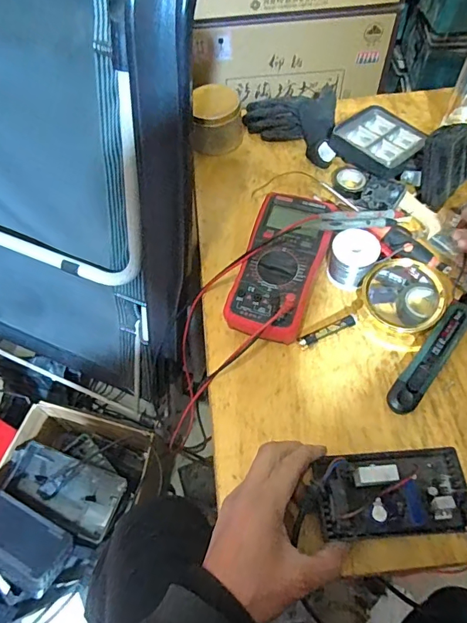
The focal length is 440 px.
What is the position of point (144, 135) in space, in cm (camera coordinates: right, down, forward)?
(-8.6, -16.9, 42.4)

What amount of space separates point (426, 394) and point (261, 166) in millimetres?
389

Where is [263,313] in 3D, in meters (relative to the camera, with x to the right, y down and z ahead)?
(0.032, 0.002, 0.486)

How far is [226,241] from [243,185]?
0.335 feet

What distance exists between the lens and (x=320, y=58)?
789mm

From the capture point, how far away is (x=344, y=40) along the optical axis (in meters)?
0.76

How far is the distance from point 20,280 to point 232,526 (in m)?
0.60

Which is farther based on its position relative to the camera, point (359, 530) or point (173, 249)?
point (173, 249)

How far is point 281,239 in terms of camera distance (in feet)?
1.69

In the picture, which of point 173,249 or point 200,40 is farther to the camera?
point 200,40

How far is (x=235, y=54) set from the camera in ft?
2.50

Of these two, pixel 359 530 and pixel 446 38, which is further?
pixel 446 38

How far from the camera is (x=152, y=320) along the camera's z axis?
0.61m

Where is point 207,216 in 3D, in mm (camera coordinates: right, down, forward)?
(-36, -131, 613)

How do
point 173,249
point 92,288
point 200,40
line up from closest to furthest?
1. point 173,249
2. point 92,288
3. point 200,40

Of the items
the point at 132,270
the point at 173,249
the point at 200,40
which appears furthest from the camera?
the point at 200,40

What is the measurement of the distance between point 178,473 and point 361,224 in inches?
26.81

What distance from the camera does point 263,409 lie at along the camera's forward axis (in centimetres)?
46.7

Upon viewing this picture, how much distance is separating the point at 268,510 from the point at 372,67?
78.4 centimetres

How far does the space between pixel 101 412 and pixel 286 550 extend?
2.541ft

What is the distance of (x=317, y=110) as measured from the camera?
26.62 inches

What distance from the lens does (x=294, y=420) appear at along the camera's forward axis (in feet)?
1.51

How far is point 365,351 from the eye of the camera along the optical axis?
49.2 centimetres
